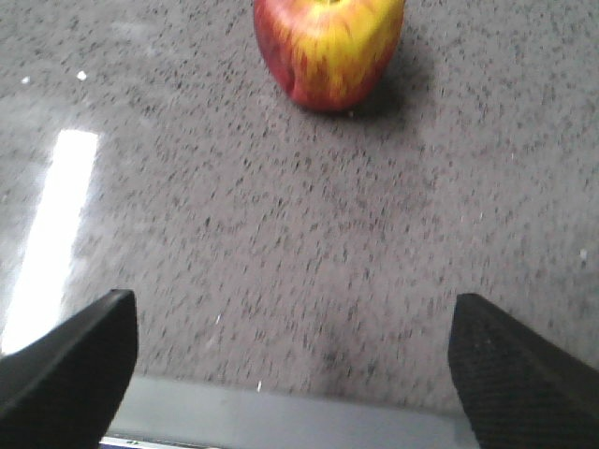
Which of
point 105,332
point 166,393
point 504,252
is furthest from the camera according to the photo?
point 504,252

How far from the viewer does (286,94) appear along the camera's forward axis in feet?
0.802

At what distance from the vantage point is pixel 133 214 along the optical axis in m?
0.242

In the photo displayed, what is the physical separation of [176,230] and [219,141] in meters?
0.054

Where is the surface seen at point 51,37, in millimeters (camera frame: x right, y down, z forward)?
(-143, -99, 269)

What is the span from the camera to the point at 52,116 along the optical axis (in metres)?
0.256

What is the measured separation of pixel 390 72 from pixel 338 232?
0.100 m

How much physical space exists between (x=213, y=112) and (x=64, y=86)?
8.5 centimetres

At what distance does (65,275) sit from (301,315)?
0.121 m

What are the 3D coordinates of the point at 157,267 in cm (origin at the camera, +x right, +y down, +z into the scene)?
(-7.2, 3.0, 23.5)

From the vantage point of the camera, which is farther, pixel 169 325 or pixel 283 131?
pixel 283 131

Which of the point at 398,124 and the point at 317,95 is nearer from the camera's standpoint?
the point at 317,95

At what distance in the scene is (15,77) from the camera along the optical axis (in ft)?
0.862

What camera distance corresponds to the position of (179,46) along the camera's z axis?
269 millimetres

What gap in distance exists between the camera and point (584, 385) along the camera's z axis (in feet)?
0.242

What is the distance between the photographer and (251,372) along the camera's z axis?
0.736 feet

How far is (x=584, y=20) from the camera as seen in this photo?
0.923 feet

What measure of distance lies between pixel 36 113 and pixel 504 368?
0.262m

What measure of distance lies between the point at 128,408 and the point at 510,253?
0.204 m

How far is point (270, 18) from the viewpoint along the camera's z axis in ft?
0.686

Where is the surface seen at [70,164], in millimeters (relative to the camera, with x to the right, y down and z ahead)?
(-122, -24, 249)

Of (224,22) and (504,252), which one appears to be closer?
(504,252)

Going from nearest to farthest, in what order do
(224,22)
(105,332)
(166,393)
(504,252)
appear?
1. (105,332)
2. (166,393)
3. (504,252)
4. (224,22)
